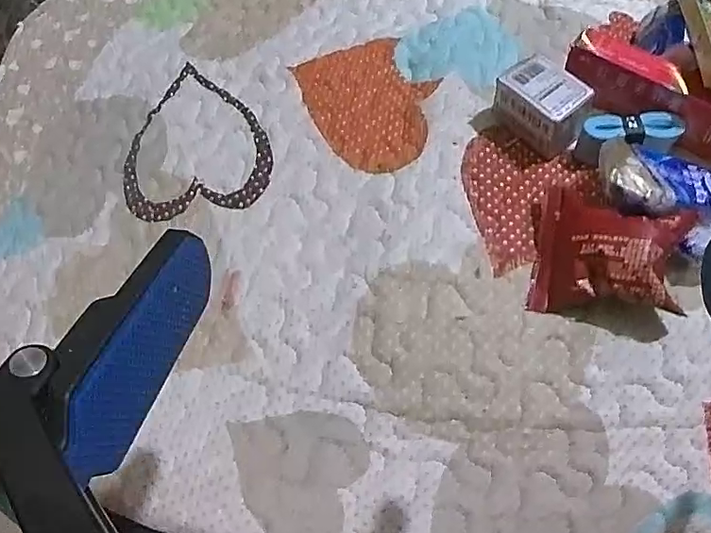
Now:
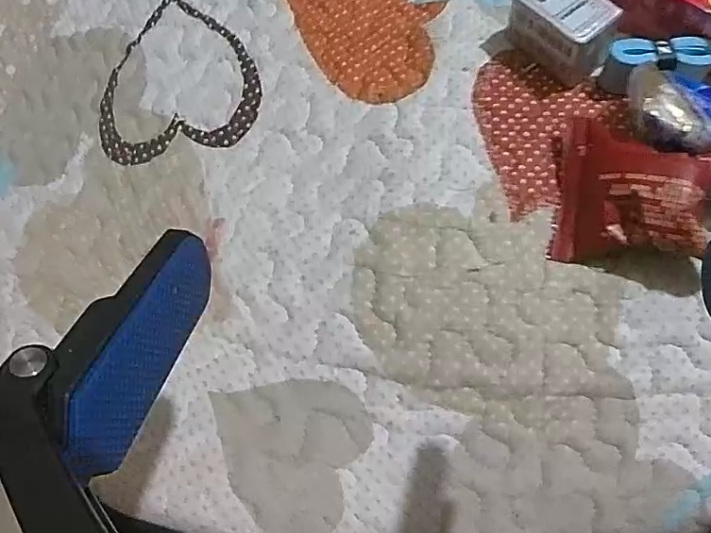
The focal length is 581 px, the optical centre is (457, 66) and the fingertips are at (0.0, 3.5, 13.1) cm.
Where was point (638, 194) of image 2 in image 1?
[603, 253]
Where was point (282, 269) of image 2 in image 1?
[292, 317]
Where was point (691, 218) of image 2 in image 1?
[651, 273]
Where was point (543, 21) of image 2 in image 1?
[523, 101]
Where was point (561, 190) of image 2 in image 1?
[538, 249]
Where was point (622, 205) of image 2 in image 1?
[590, 262]
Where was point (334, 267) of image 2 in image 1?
[338, 316]
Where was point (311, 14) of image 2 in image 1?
[317, 91]
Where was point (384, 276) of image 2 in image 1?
[382, 324]
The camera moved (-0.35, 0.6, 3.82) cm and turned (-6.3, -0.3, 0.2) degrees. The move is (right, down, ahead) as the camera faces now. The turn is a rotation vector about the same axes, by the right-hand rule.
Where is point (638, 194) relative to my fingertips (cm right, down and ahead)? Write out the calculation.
In image 1: (603, 253)
Lens distortion: small
Corrected for the turn = (603, 253) rotated by (6.3, 0.3, -0.2) degrees = (603, 184)
Shift in x = 603 - 638 = -35 px
Pixels from centre = 603 - 457 = 146 px
Depth = (focal length * move right - pixels from centre * move ahead) / shift = (581 * (-0.35) - 146 * 3.82) / (-35) = (-203.35 - 557.72) / (-35) = -761.07 / (-35) = 21.7 cm
Right of the camera ≈ 7.1 cm
Down from the camera ≈ 5.0 cm
Offset = (right, down, depth) - fingertips = (7.1, 5.0, 21.7) - (0.0, 3.5, 13.1) = (7.1, 1.5, 8.6) cm
Would closing now pinch that exact spot? no
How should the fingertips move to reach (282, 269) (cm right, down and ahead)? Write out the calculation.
In image 1: (292, 317)
Lens distortion: too large to triangulate
Estimated depth ≈ 23.5 cm
Right of the camera ≈ -7.6 cm
Down from the camera ≈ 8.9 cm
Offset = (right, down, depth) - fingertips = (-7.6, 8.9, 23.5) - (0.0, 3.5, 13.1) = (-7.6, 5.4, 10.4) cm
Would closing now pinch that exact spot? no
